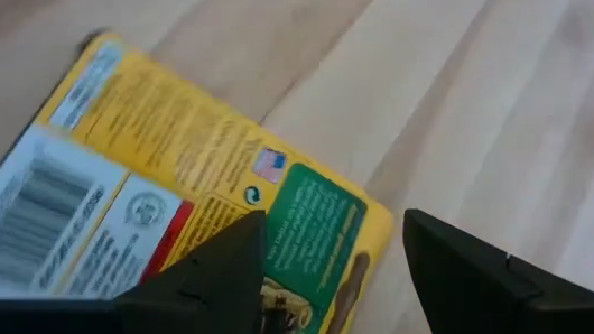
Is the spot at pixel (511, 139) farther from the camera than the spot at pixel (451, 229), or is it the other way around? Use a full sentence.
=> Given the spot at pixel (511, 139) and the spot at pixel (451, 229), the farther one from the lens is the spot at pixel (511, 139).
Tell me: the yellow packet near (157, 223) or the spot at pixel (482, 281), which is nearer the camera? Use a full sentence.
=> Of the yellow packet near (157, 223) and the spot at pixel (482, 281), the one in front from the camera's view is the spot at pixel (482, 281).
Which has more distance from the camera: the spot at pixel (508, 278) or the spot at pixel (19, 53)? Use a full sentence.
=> Of the spot at pixel (19, 53) and the spot at pixel (508, 278), the one sitting further away is the spot at pixel (19, 53).
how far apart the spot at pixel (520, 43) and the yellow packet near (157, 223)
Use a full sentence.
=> The distance separating the spot at pixel (520, 43) and the yellow packet near (157, 223) is roughly 19.0 cm.
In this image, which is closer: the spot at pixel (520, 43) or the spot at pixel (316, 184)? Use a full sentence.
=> Depth-wise, of the spot at pixel (520, 43) and the spot at pixel (316, 184), the nearer is the spot at pixel (316, 184).
